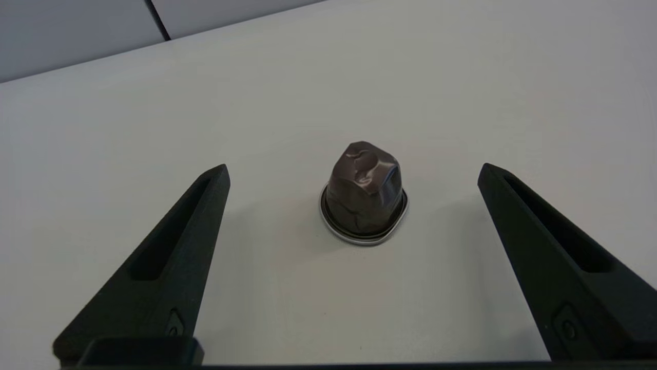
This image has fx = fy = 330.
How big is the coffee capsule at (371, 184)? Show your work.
True size ≈ 3.9 cm
Edges: (343, 239), (388, 153)
Size in pixels = √((388 − 343)² + (239 − 153)²) = 97 px
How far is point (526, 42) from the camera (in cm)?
20.8
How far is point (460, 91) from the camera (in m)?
0.185
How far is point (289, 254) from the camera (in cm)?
13.4
